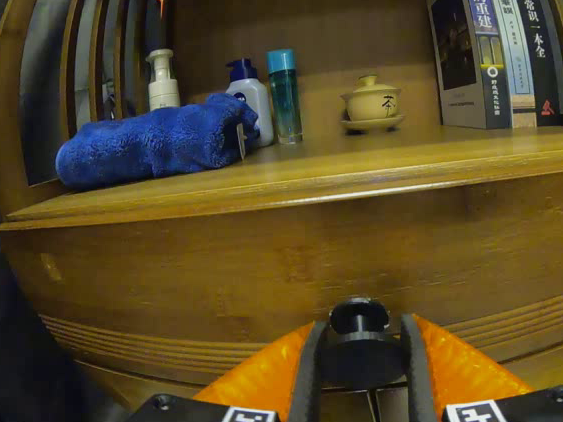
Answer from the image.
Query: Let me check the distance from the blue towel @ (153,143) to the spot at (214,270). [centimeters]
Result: Around 13.0cm
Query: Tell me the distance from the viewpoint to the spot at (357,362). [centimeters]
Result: Around 11.9cm
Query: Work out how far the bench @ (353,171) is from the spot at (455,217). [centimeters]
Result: Around 5.4cm
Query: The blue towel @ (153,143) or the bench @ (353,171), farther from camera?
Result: The blue towel
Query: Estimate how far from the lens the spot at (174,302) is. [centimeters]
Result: Around 17.1cm
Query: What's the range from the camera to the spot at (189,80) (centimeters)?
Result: Around 49.4cm
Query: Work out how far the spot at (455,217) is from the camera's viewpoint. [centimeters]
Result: Around 13.4cm
